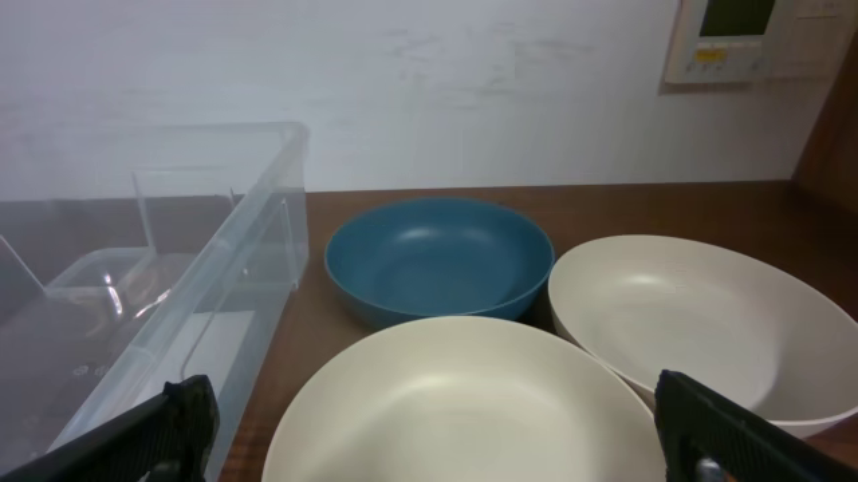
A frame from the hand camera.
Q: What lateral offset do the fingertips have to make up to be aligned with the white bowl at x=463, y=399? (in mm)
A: 24 mm to the right
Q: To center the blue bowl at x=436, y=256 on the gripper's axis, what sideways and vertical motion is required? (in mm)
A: 9 mm to the right / 136 mm down
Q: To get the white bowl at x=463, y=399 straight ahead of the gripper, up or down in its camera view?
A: down
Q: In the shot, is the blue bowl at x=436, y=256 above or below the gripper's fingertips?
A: above
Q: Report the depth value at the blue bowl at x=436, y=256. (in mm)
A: about 459 mm
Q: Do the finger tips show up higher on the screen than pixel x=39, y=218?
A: no
